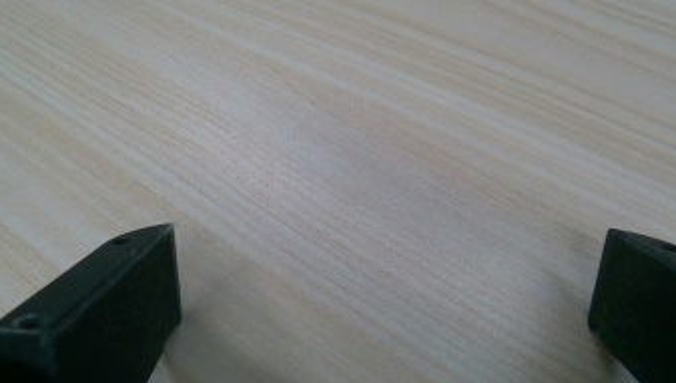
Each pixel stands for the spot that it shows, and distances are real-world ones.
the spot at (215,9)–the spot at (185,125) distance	4.9cm
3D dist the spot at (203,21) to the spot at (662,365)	14.9cm
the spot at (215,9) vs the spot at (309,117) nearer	the spot at (309,117)
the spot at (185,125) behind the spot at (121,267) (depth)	6.0cm
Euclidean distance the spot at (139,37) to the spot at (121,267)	10.3cm
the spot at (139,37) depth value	14.2cm
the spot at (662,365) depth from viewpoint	6.6cm
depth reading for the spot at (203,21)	14.6cm
